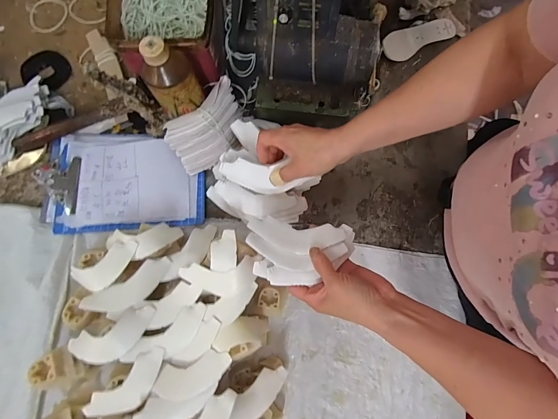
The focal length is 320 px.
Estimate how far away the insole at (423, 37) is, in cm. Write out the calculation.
Edge pixels: (383, 54), (452, 20)
Physical size ≈ 14.1 cm
Apparent size = √((452 - 383)² + (54 - 20)²) = 77 px
Depth = focal length · physical size / apparent size = 320 · 14.1 / 77 = 58.6 cm
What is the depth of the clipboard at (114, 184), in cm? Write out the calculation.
Edge pixels: (44, 202), (205, 202)
Physical size ≈ 25.5 cm
Apparent size = 205 - 44 = 161 px
Depth = focal length · physical size / apparent size = 320 · 25.5 / 161 = 50.7 cm
